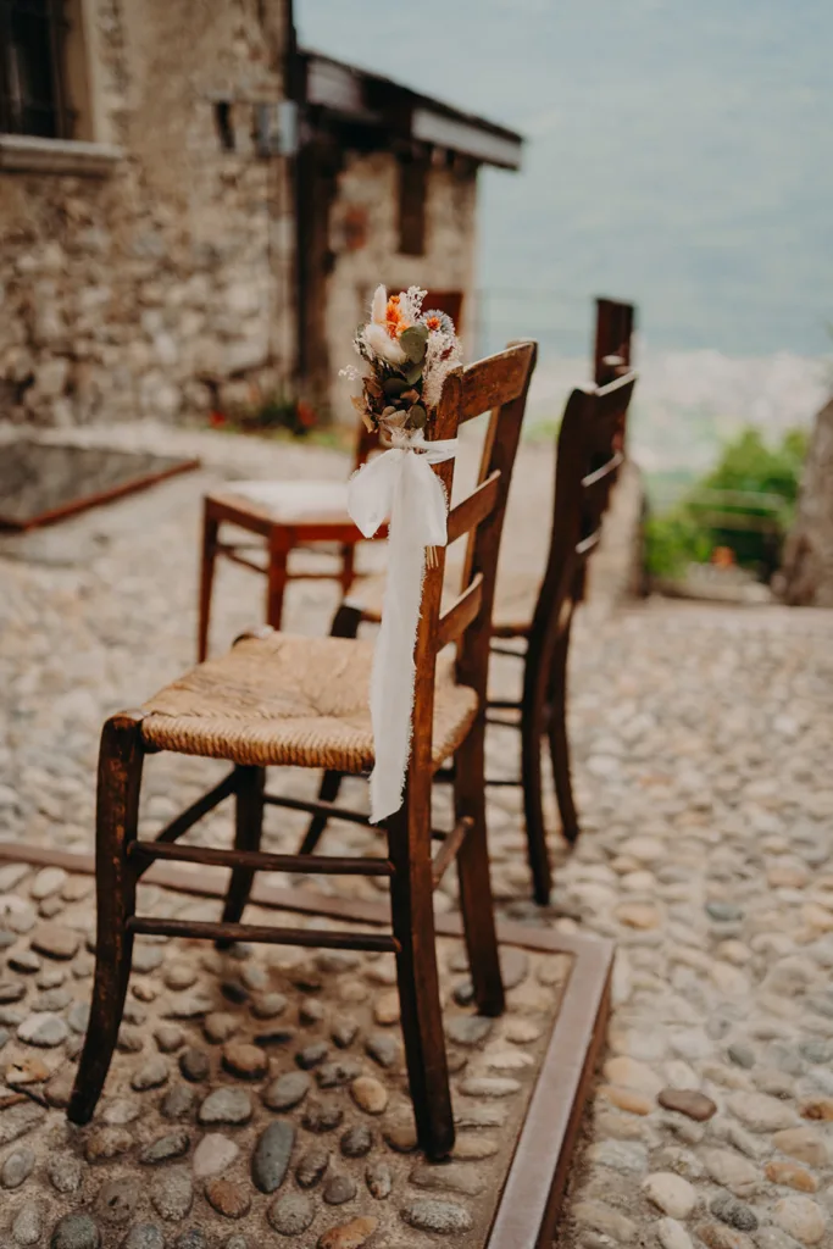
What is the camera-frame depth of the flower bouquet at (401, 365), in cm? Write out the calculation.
Edges: (425, 291), (367, 428)
Physical size across the line of sight ~ 18.3 cm
Size in the image = sqrt((425 - 367)**2 + (428 - 291)**2) = 149 px
Focal length ~ 1060 px
Distance = focal length * physical size / size in the image = 1060 * 18.3 / 149 = 130.2 cm
